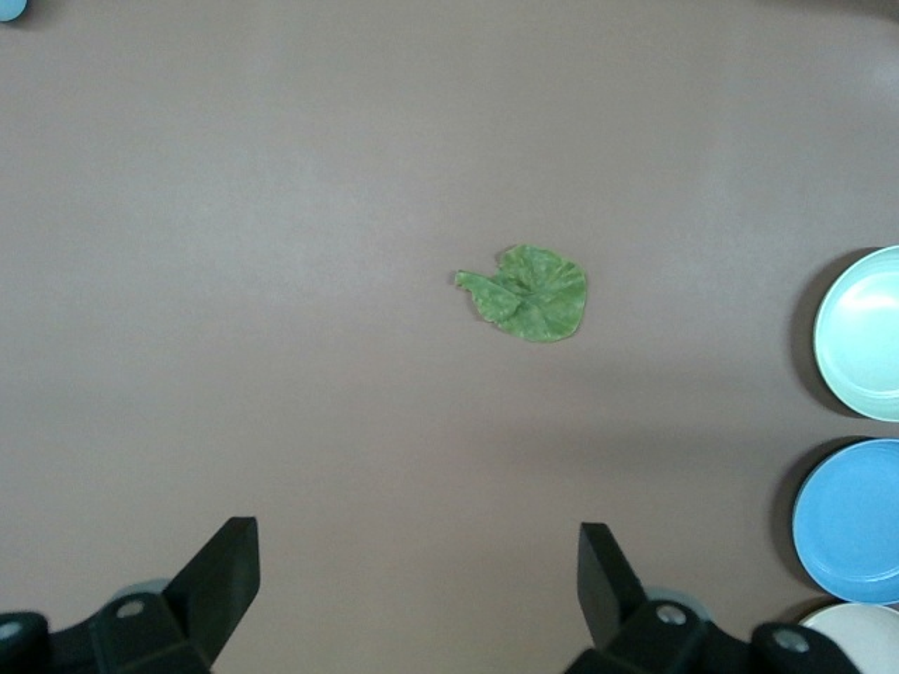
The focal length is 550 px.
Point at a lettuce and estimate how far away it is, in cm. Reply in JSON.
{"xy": [533, 292], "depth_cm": 61.1}
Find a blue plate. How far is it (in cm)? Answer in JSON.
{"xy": [850, 520], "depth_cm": 63.5}
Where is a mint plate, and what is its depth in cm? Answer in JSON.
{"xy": [865, 333], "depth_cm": 61.0}
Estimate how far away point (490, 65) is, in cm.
59.2
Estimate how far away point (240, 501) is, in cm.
64.0
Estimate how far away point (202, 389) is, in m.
0.627
